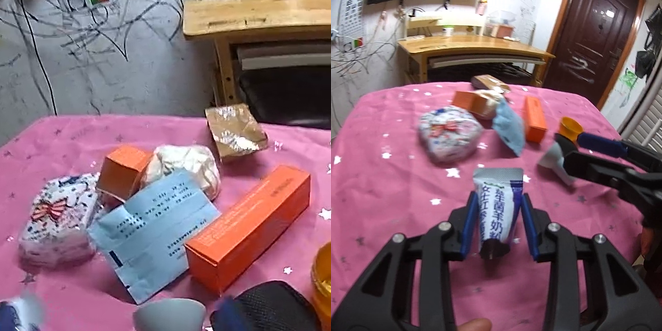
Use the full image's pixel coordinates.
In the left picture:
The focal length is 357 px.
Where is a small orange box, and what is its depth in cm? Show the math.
Position in the image: (124, 171)
Edges: (102, 162), (141, 178)
Size in the image = √((141 - 102)² + (178 - 162)²) = 42 px
True size ≈ 2.7 cm
Distance from the camera = focal length · true size / size in the image = 357 · 2.7 / 42 = 23.0 cm
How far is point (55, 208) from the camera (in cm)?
23.7
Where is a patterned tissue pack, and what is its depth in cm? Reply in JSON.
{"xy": [57, 229], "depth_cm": 22.2}
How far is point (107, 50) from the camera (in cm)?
138.2
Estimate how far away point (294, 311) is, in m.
0.14
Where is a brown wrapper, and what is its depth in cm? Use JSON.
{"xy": [235, 134], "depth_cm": 25.4}
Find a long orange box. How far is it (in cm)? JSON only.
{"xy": [248, 229], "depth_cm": 17.1}
